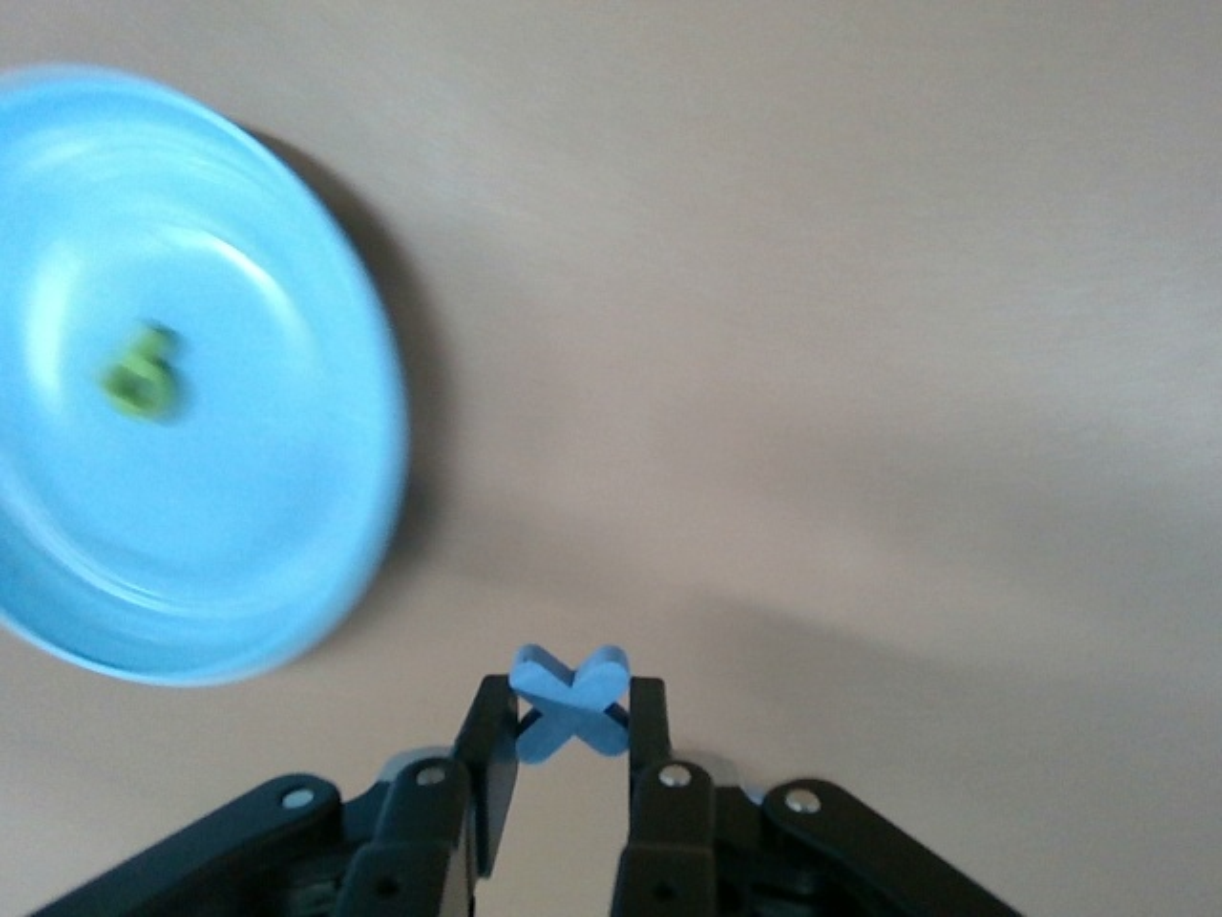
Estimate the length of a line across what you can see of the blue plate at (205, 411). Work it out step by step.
True span ≈ 18.4 cm
Edge pixels: (203, 107), (203, 682)
Apparent span = 682 - 107 = 575 px
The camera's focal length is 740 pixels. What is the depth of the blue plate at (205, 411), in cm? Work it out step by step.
Depth = focal length × true span / apparent span = 740 × 18.4 / 575 = 23.7 cm
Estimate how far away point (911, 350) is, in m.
0.221
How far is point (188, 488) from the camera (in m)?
0.265
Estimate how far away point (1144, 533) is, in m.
0.221
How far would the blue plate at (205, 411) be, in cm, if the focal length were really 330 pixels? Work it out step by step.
Depth = focal length × true span / apparent span = 330 × 18.4 / 575 = 10.6 cm
